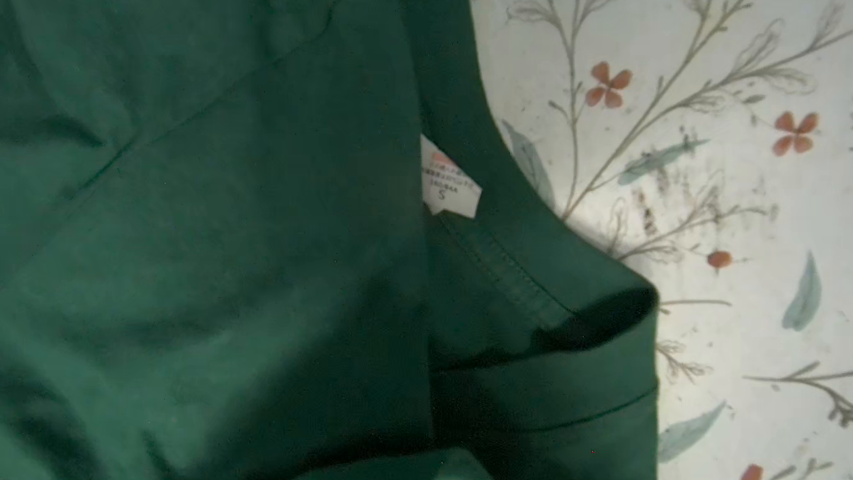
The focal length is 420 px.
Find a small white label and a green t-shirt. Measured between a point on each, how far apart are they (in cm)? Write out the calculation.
Small white label: pixel (449, 190), depth ~ 14.1 cm
Green t-shirt: pixel (151, 350), depth ~ 14.6 cm
Gap across the image ~ 11.3 cm
Depth gap = 14.6 - 14.1 = 0.5 cm
Total distance = sqrt(gap across the image**2 + depth gap**2) = sqrt(11.3**2 + 0.5**2) = 11.3 cm
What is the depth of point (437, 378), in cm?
15.4
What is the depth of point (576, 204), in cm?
14.5
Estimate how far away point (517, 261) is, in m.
0.146
